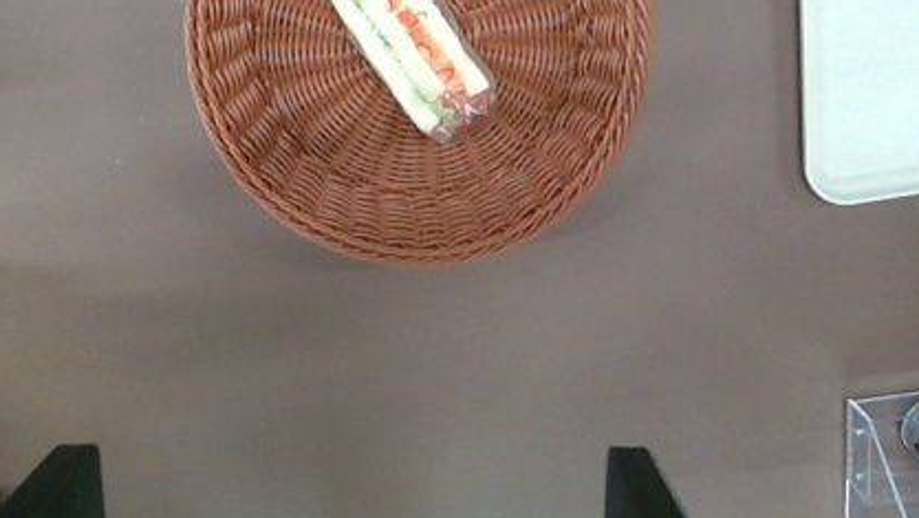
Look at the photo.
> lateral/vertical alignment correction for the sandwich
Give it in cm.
right: 0.1; up: 8.5
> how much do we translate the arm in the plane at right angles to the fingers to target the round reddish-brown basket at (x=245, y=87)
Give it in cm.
left: 10.5; up: 4.9
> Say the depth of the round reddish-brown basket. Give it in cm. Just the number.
57.0
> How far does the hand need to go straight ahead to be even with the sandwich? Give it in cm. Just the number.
35.1
